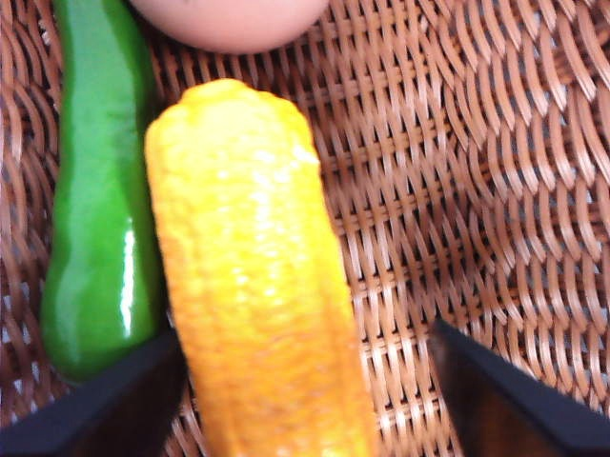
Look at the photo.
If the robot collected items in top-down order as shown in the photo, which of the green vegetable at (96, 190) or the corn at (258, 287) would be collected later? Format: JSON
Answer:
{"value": "the corn"}
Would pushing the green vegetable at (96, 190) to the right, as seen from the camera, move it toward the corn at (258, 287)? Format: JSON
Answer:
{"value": "yes"}
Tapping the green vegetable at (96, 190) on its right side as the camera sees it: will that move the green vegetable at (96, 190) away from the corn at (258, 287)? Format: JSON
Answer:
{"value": "yes"}
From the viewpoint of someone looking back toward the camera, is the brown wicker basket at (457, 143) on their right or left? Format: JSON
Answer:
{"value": "left"}
